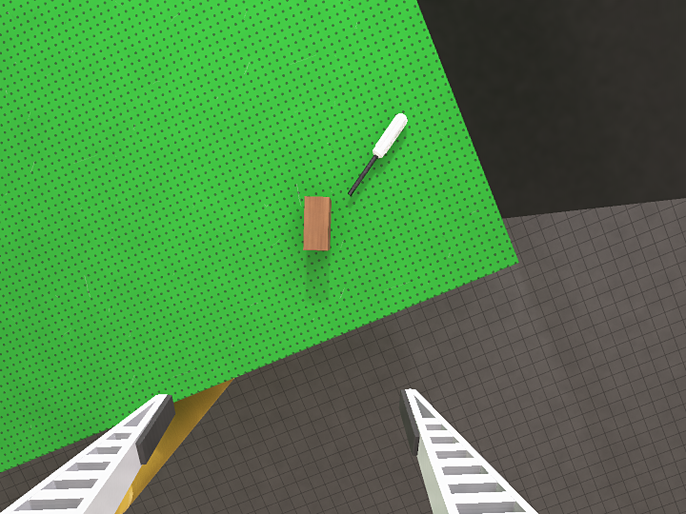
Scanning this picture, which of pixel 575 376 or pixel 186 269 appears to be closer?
pixel 186 269

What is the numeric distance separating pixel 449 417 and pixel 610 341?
0.609 m

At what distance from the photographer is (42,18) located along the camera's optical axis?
447mm

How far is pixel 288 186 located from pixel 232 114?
128 mm

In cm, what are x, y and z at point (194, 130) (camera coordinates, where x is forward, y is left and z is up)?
(45.2, 21.3, 18.1)

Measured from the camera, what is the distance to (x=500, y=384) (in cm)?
109.9

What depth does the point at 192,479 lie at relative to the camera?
115.4cm

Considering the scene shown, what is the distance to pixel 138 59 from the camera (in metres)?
0.447

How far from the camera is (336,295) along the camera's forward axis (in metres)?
0.463

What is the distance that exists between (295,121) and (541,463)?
1.375 meters

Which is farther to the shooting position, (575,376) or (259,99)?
(575,376)

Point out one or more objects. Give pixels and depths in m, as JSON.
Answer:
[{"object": "screwdriver", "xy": [383, 146], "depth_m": 0.430}, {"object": "block", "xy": [317, 223], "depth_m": 0.411}]

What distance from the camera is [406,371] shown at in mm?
1105

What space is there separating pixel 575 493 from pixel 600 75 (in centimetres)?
135.1

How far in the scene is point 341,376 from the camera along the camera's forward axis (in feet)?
3.651

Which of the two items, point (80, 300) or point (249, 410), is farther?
point (249, 410)

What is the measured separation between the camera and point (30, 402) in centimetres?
48.7

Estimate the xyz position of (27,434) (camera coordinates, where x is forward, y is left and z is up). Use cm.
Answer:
(49.1, 49.2, -27.7)
